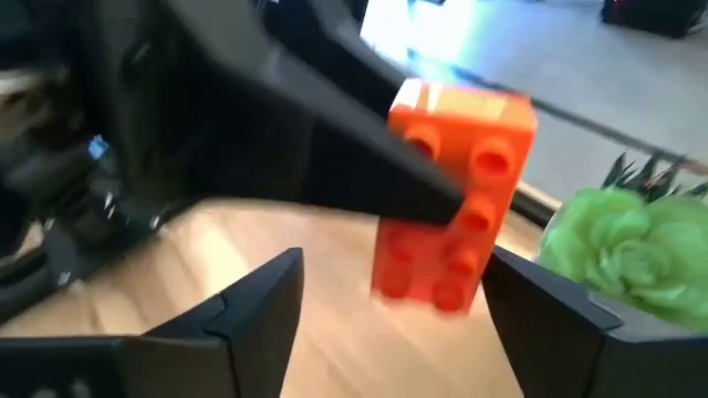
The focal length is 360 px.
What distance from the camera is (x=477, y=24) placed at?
2.554 meters

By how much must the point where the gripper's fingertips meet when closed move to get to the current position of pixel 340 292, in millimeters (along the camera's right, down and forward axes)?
(-31, 77, 260)

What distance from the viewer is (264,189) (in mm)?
82

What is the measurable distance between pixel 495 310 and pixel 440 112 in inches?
2.18

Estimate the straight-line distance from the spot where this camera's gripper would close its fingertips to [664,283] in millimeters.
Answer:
159

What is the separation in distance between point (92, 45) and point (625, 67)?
102.85 inches

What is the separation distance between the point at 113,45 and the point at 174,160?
0.083 ft

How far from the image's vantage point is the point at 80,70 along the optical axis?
7.5 cm

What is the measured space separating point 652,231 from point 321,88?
0.673 feet

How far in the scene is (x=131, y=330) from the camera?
1.214ft

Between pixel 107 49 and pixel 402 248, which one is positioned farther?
pixel 402 248

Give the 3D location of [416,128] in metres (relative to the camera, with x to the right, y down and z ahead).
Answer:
(0.012, -0.015, 0.078)

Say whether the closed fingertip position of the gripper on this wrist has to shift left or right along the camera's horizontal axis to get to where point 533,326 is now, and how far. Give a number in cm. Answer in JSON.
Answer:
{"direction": "right", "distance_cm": 2.8}

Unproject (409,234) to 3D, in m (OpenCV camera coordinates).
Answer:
(0.012, 0.009, 0.090)

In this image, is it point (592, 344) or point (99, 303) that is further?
point (99, 303)

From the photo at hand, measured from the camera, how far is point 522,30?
2441mm

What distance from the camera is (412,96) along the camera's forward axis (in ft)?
0.266

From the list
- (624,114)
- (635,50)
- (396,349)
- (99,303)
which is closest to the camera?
(396,349)

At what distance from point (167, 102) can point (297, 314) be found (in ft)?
0.202

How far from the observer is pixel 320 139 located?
7.3cm

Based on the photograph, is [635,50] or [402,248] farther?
[635,50]

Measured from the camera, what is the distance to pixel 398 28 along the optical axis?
2.670 meters

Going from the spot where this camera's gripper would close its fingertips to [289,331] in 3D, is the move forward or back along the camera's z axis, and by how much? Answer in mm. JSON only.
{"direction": "back", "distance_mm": 18}

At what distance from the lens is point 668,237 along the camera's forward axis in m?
0.185

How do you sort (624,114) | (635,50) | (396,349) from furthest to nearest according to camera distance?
(635,50)
(624,114)
(396,349)

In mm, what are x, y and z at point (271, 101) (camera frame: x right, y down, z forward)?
(-17, -19, 69)

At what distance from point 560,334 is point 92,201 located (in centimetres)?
47.1
